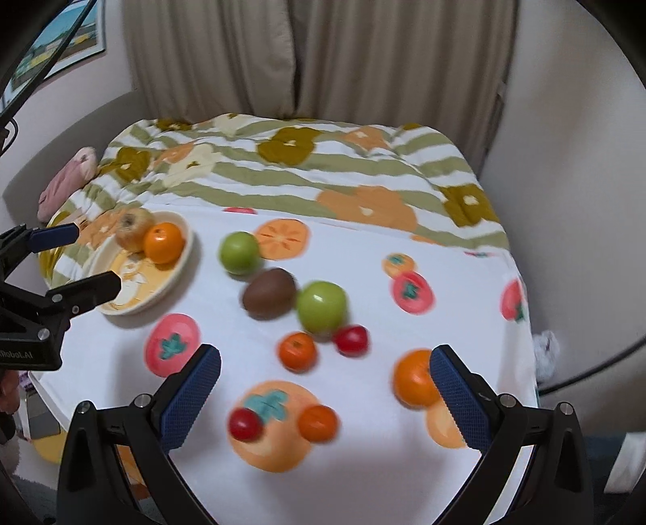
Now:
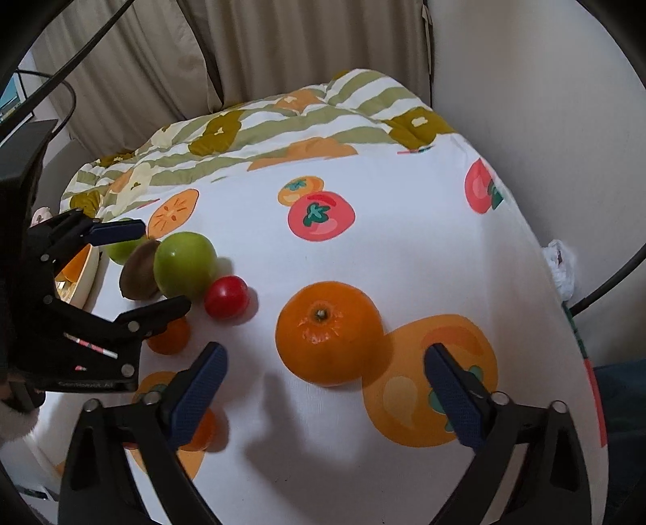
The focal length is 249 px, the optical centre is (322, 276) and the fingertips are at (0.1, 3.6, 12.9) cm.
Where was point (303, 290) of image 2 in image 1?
[411, 351]
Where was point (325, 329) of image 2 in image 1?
[425, 380]
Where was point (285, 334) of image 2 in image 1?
[401, 378]
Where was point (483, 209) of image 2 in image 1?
[509, 317]
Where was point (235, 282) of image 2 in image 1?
[364, 332]
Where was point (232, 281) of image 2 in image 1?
[361, 331]
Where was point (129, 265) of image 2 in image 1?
[263, 289]
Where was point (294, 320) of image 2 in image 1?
[408, 371]
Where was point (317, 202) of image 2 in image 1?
[410, 280]
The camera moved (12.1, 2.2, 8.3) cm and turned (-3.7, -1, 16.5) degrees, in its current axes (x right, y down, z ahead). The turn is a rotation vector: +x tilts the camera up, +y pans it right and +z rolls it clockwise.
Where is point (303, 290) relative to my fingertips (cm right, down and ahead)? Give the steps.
In image 1: (411, 351)
Lens distortion: too large to triangulate
Depth: about 13.9 cm
Right of the camera = (x - centre x) * depth / focal length = (303 - 322) * 13.9 / 249 = -1.1 cm
Down from the camera = (y - centre y) * depth / focal length = (290 - 276) * 13.9 / 249 = 0.8 cm
From the fingertips = (right, down, depth) - fingertips = (-1.1, 0.8, 13.9) - (0.1, 3.6, 12.9) = (-1.2, -2.8, 1.0) cm
Between the fingers? no
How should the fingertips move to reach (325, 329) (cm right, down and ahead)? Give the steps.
In image 1: (425, 380)
Lens distortion: too large to triangulate
Depth: about 11.6 cm
Right of the camera = (x - centre x) * depth / focal length = (325 - 322) * 11.6 / 249 = 0.1 cm
Down from the camera = (y - centre y) * depth / focal length = (329 - 276) * 11.6 / 249 = 2.5 cm
From the fingertips = (right, down, depth) - fingertips = (0.1, 2.5, 11.6) - (0.1, 3.6, 12.9) = (0.0, -1.1, -1.3) cm
Between the fingers? maybe
